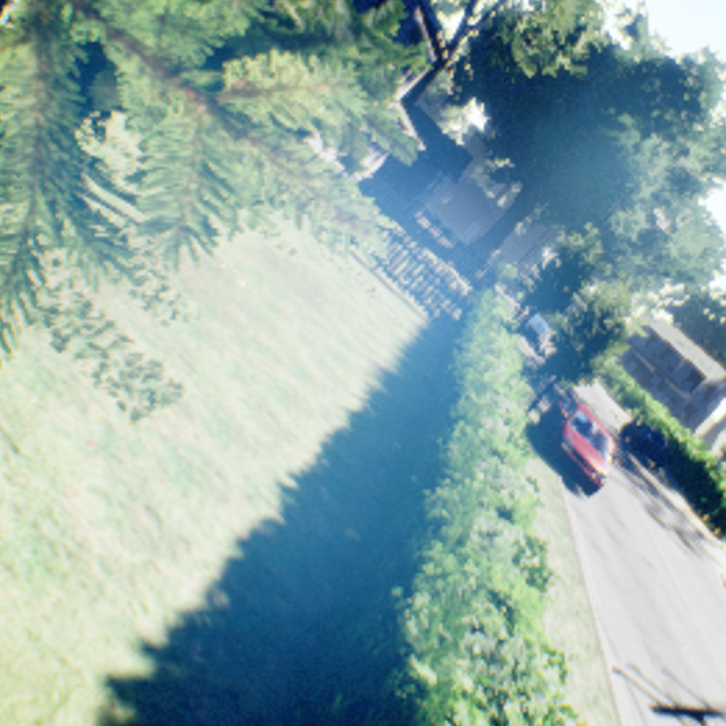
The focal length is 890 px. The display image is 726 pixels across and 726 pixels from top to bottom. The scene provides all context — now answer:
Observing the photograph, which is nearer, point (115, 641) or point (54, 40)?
point (54, 40)

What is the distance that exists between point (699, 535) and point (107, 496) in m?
34.9

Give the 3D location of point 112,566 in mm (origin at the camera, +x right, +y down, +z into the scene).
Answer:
(-1724, 1412, 7285)

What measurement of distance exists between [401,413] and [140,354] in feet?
24.8

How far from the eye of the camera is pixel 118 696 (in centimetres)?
626

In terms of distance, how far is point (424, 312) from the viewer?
31.0 metres

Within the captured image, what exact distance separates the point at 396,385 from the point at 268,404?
22.1ft

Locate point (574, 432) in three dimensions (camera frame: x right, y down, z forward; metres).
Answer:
(6.03, 1.92, 24.88)

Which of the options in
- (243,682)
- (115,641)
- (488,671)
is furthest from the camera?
(243,682)

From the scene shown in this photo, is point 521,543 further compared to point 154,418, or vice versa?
point 154,418

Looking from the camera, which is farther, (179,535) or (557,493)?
(557,493)

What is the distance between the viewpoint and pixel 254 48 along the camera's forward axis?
16.6ft

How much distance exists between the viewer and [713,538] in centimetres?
4184

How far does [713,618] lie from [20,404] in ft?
69.2

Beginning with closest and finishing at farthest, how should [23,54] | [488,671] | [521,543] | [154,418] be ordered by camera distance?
[23,54] → [488,671] → [521,543] → [154,418]

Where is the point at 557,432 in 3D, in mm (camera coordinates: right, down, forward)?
(5520, 1891, 24752)

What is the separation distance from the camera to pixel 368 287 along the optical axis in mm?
26508

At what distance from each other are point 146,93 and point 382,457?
36.6ft

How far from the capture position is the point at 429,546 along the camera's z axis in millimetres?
7116

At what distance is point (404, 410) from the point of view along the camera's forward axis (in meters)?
17.6

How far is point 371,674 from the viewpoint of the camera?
227 inches

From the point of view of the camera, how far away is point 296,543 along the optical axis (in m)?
9.70

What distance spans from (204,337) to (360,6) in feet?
80.7
